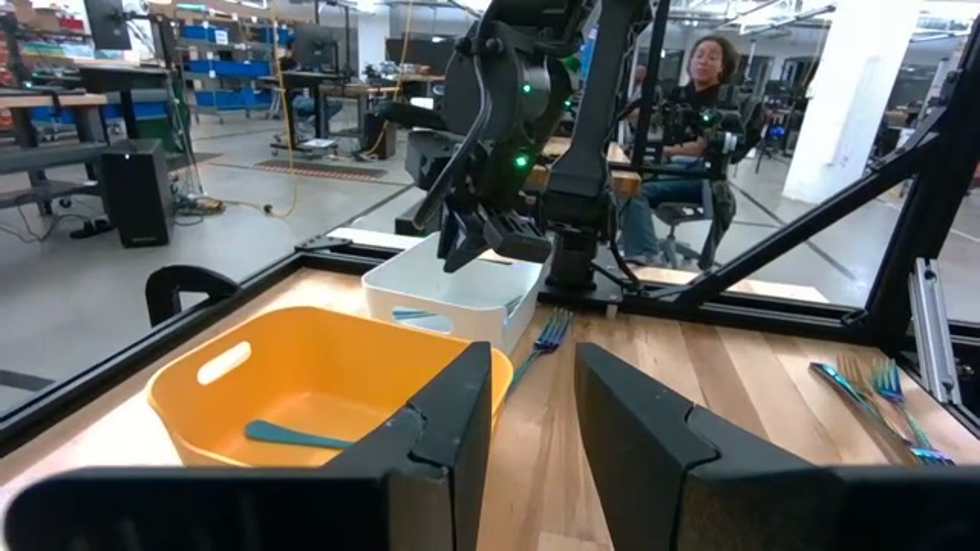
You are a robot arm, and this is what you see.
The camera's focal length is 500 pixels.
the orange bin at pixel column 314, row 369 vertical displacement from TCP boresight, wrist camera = Down 15.3 cm.
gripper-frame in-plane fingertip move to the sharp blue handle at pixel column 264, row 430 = Left 18.1 cm, then down 17.6 cm.
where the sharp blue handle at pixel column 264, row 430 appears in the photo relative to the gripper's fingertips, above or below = Below.
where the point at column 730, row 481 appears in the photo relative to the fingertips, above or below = Below.
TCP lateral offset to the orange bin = Left 15.8 cm.
